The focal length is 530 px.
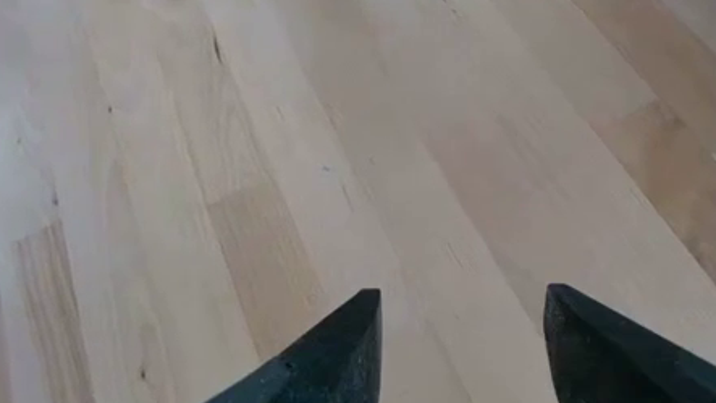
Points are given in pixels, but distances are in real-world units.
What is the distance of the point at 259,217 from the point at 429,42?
0.547 ft

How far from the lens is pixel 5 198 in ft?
1.281

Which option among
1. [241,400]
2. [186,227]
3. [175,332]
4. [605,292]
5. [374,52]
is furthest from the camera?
[374,52]

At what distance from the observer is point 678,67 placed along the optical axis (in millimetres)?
315

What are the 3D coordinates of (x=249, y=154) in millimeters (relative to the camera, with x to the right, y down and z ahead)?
(-70, -31, 359)

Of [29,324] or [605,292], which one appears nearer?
[605,292]

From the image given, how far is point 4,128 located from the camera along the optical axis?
42.1 centimetres

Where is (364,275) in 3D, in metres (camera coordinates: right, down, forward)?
(0.004, 0.043, 0.302)

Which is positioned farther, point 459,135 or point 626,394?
point 459,135

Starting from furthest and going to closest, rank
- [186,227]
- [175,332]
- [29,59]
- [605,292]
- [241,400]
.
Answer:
[29,59] > [186,227] > [175,332] > [605,292] > [241,400]

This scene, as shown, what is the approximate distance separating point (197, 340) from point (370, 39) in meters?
0.231

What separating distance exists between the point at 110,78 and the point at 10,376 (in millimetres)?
217

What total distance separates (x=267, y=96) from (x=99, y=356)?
0.640 ft

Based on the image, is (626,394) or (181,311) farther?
(181,311)

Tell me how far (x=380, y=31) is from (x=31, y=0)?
12.35 inches

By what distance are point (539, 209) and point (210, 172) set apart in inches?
8.36

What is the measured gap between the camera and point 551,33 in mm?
348

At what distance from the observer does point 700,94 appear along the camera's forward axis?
0.997 feet

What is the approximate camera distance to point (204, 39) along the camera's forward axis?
41.7 cm

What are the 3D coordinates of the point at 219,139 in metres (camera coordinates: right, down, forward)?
(-0.093, -0.041, 0.371)

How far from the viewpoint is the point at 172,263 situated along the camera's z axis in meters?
0.336

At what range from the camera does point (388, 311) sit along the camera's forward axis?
290 millimetres

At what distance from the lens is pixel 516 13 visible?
0.363m
